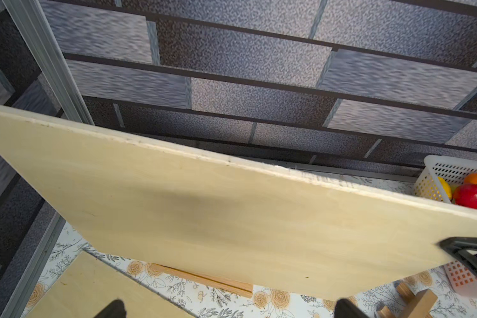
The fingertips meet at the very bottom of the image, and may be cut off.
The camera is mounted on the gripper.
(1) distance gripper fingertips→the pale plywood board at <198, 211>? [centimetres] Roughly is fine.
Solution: 12
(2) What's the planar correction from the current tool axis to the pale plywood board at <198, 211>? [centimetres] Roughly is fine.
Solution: left: 3, down: 3
